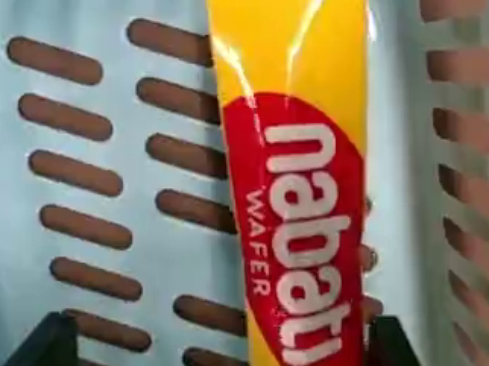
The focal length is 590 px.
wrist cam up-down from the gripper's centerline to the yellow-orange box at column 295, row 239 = up by 3 cm
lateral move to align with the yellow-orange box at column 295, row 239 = right by 2 cm
